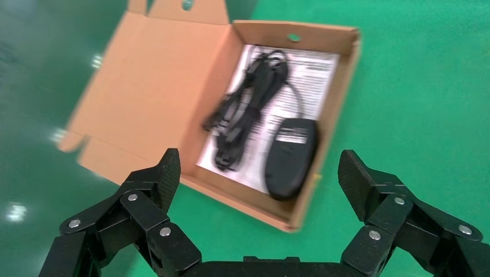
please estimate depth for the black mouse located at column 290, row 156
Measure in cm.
29.1 centimetres

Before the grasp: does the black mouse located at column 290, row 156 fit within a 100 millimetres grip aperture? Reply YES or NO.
YES

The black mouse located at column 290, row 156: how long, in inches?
3.9 inches

